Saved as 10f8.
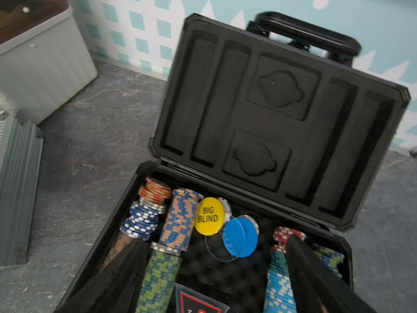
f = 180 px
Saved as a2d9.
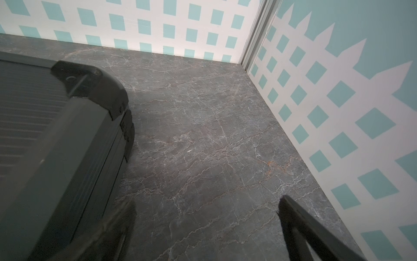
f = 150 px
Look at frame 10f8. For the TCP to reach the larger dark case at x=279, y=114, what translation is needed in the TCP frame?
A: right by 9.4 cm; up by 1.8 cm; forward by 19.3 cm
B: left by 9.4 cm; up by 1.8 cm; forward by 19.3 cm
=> A
